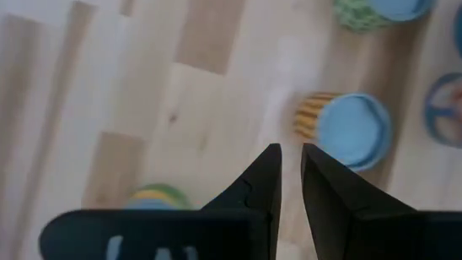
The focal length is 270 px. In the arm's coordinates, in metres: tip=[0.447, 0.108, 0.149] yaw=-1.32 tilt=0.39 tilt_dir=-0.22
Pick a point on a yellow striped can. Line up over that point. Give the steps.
Yellow striped can: at (351, 128)
Where the gripper would land: (246, 126)
Gap right in the image ≈ 0.080 m
Gap up in the image ≈ 0.002 m
Image right, in the arm's axes = (cos(yaw), sin(yaw)) = (cos(-1.32), sin(-1.32)) = (0.248, -0.969)
Image up, in the arm's axes = (-sin(yaw), cos(yaw)) = (0.969, 0.248)
Move = gap right × image right + gap up × image up = 0.080 × (0.248, -0.969) + 0.002 × (0.969, 0.248) = (0.022, -0.077) m
Target = tip + move = (0.447, 0.108) + (0.022, -0.077) = (0.469, 0.031) m
Length of the move = √(0.022² + (-0.077)²) = 0.080 m
Lined up to begin with (within 0.02 m)? 0.080 ≥ 0.02, so no
